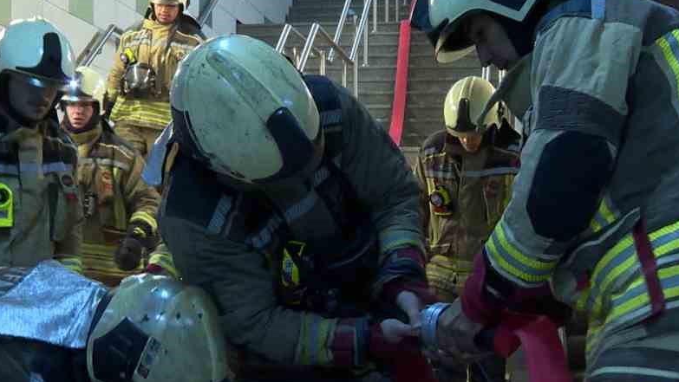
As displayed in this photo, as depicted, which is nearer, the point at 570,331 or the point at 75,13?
the point at 570,331

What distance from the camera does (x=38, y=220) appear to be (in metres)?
3.41

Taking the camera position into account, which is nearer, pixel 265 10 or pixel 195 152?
pixel 195 152

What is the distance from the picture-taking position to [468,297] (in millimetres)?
1847

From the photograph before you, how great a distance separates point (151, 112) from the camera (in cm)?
600

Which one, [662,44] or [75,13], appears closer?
[662,44]

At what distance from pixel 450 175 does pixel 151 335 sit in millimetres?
3195

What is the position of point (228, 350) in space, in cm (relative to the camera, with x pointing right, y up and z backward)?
(-25, -36, -205)

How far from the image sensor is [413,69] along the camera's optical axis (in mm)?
9154

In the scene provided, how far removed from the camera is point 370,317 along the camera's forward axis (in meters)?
2.17

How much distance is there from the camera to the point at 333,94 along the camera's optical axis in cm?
225

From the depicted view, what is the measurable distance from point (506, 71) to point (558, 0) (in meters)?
0.19

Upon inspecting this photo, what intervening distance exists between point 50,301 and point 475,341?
843mm

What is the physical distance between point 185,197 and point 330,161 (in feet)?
1.22

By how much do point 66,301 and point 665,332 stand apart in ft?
3.64

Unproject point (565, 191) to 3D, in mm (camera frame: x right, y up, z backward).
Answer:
(401, -2, -1626)

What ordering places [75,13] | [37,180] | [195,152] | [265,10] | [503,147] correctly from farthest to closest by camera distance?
[265,10] > [75,13] > [503,147] > [37,180] > [195,152]

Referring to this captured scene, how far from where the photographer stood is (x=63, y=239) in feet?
11.9

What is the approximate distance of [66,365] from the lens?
1720 mm

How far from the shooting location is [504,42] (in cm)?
191

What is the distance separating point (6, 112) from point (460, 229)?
229 cm

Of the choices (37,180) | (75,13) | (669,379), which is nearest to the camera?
(669,379)

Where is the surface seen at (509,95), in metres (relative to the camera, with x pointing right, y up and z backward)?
(0.36, 0.20, -1.96)
